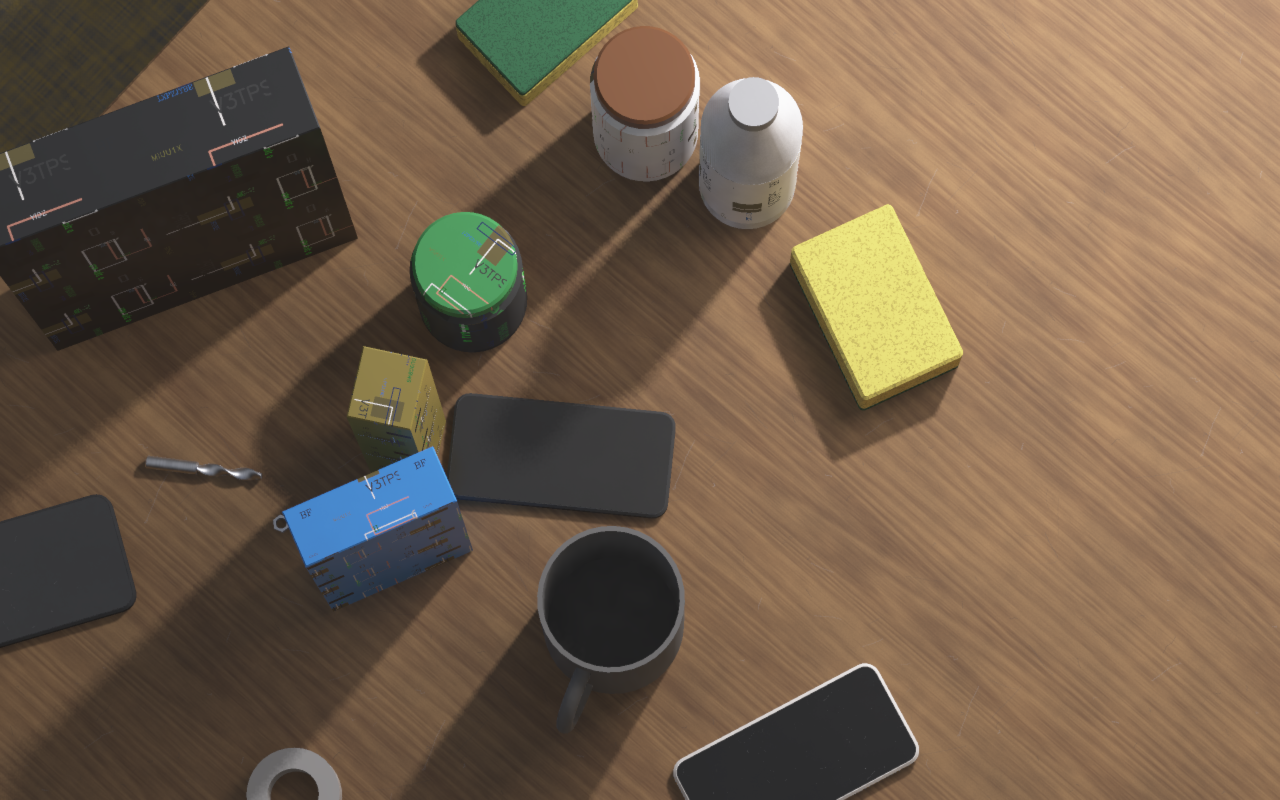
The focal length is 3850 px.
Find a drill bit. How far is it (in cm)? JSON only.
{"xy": [197, 468], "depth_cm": 243.4}
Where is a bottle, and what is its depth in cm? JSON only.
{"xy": [749, 152], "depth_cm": 231.9}
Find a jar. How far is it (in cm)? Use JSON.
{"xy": [645, 103], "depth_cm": 234.3}
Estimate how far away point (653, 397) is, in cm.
244.9
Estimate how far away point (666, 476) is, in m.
2.431
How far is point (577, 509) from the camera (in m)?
2.429
